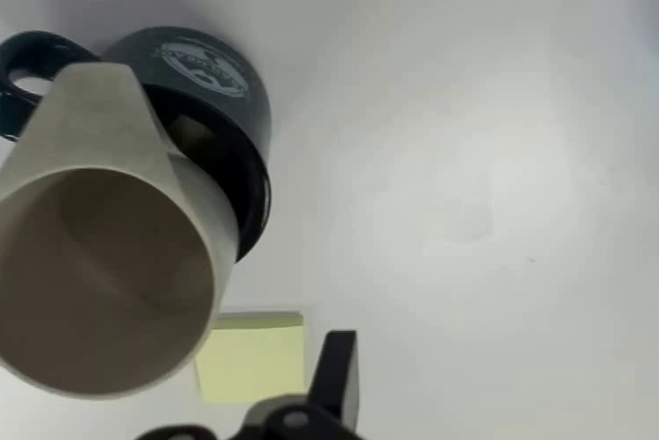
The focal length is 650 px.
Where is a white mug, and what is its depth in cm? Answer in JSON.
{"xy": [103, 239], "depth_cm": 31.2}
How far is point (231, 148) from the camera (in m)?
0.289
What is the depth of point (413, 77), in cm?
37.3
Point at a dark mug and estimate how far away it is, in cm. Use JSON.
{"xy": [202, 84], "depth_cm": 29.0}
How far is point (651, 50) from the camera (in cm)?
38.0
